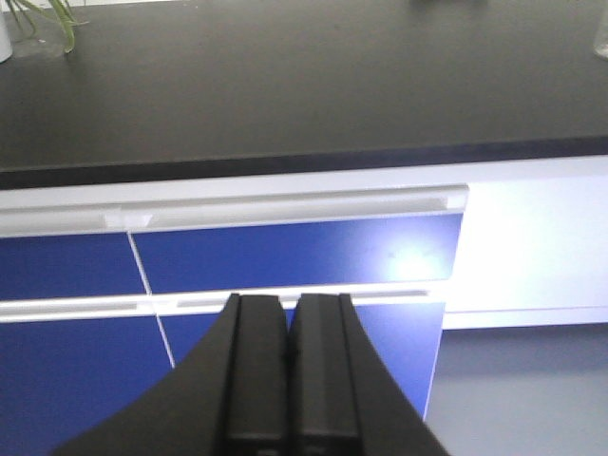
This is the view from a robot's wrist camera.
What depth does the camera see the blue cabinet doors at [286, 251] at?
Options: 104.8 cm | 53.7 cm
53.7 cm
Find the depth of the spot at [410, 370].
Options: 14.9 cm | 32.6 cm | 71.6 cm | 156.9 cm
71.6 cm
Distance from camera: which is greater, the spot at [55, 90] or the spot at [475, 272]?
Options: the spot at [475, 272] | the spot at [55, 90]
the spot at [475, 272]
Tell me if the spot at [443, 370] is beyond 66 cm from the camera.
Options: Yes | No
Yes
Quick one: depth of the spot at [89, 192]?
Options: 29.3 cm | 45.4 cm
45.4 cm
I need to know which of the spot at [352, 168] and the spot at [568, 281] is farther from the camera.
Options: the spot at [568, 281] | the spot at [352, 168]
the spot at [568, 281]
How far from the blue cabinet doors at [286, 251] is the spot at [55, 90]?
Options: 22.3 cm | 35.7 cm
35.7 cm
